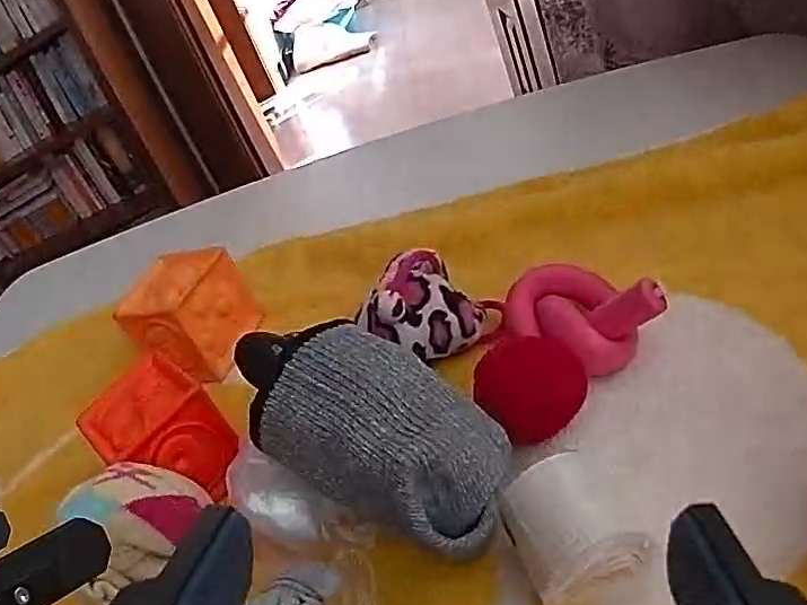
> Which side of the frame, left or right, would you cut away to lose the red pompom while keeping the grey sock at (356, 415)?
Right
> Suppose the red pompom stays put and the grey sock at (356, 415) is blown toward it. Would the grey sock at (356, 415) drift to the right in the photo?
Yes
